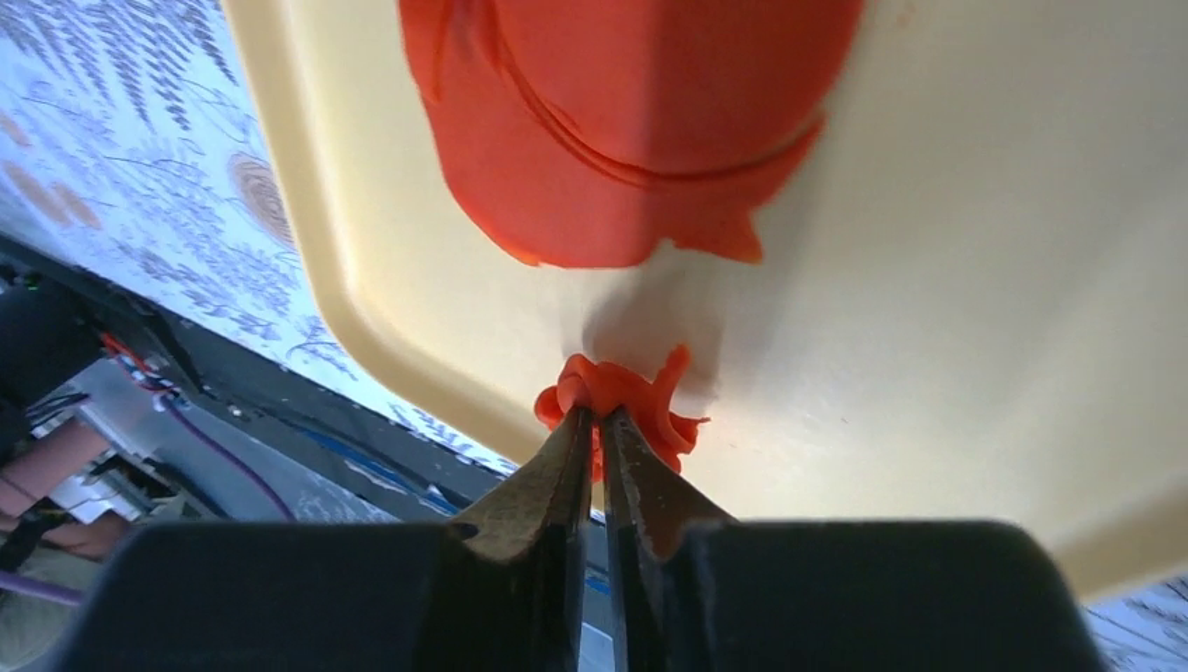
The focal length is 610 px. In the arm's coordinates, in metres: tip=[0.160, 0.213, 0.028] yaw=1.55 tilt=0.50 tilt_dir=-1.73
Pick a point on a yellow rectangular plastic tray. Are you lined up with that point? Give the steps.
Yellow rectangular plastic tray: pixel (942, 353)
Going straight down, the gripper lands at: (636, 358)
Error right in the picture ≈ 0.064 m
Error up in the picture ≈ 0.034 m
Picture right, in the arm's axes = (cos(yaw), sin(yaw)) = (cos(1.55), sin(1.55)) = (0.021, 1.000)
Picture up, in the arm's axes = (-sin(yaw), cos(yaw)) = (-1.000, 0.021)
Move = error right × picture right + error up × picture up = 0.064 × (0.021, 1.000) + 0.034 × (-1.000, 0.021) = (-0.033, 0.065) m
Target = tip + move = (0.160, 0.213) + (-0.033, 0.065) = (0.127, 0.278) m
Length of the move = √((-0.033)² + 0.065²) = 0.073 m
Lined up (within 0.02 m)? 0.073 ≥ 0.02, so no
